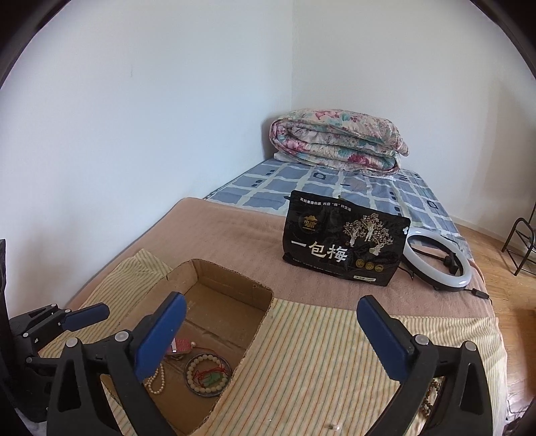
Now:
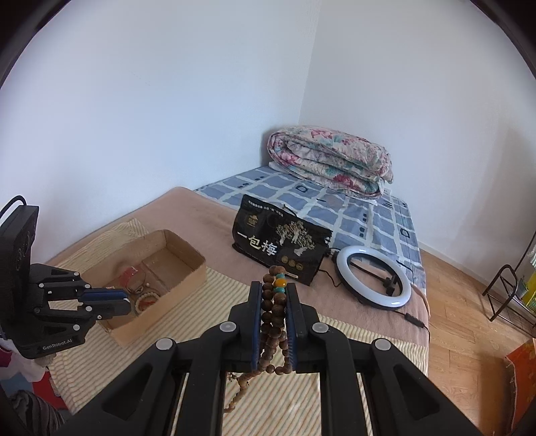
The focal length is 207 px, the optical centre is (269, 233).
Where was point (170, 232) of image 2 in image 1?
[203, 262]
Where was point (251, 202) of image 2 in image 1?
[304, 199]
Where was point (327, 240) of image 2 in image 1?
[406, 230]
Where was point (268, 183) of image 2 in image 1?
[283, 176]
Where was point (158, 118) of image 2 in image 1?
[148, 117]
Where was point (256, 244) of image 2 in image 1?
[320, 251]
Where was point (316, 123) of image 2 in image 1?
[313, 104]
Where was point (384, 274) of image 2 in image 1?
[441, 253]
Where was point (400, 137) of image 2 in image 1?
[399, 108]
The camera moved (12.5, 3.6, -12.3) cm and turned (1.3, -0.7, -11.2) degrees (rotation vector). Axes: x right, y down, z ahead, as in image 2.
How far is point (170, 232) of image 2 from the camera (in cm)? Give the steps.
Match in image 1: (203, 262)
Lens distortion: too large to triangulate
Depth ≈ 46.2 cm
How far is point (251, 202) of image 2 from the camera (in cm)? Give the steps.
Match in image 1: (304, 199)
Lens distortion: small
Corrected for the turn = (304, 199) rotated by (-1.3, 0.7, 11.2) degrees = (312, 211)
Parallax in x = 312 - 251 = 61 px
Pixels from centre = 312 - 269 = 43 px
Depth = (focal length × move right - pixels from centre × move ahead) / parallax = (207 × 12.5 - 43 × (-12.3)) / 61 = (2587.5 - (-528.9)) / 61 = 3116.4 / 61 = 51.1 cm
